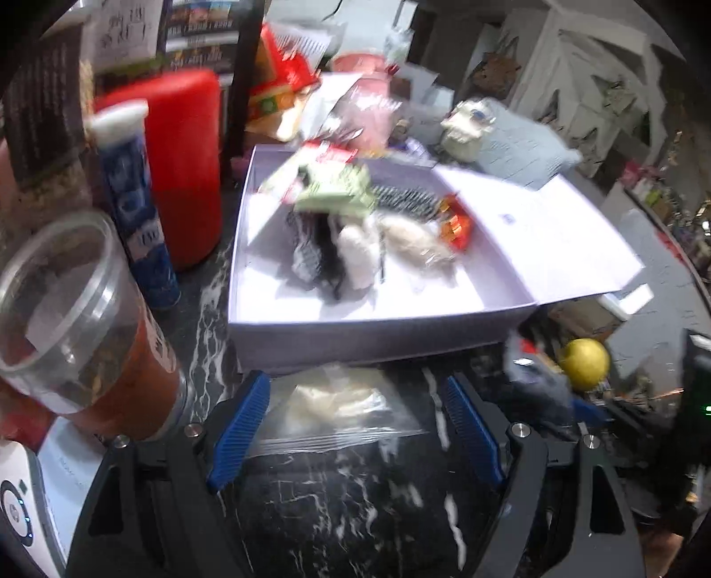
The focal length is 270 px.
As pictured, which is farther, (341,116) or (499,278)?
(341,116)

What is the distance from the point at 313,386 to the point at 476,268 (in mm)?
197

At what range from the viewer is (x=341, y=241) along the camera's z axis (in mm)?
175

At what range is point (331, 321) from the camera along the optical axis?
0.445 feet

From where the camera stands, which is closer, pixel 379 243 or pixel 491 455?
pixel 491 455

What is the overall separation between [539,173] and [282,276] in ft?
2.006

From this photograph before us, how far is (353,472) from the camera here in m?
0.141

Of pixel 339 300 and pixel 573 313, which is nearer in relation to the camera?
pixel 339 300

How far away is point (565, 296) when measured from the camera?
19.8 centimetres

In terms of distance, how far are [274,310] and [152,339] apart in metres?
0.101

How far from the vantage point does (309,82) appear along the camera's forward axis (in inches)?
11.52

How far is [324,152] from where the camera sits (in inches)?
9.88

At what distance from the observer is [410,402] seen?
0.179 meters

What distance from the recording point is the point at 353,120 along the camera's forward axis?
0.928ft

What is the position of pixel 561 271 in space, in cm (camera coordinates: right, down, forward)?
(21.5, -3.0, 22.1)

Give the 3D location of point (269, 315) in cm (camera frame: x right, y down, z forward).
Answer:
(-6.1, 1.1, 19.1)

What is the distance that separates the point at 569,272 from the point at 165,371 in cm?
35.4

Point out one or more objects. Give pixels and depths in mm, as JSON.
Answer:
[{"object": "lilac box", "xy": [378, 343], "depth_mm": 165}, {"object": "yellow fruit", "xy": [583, 365], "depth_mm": 187}, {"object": "black marble counter", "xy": [356, 503], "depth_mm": 129}]
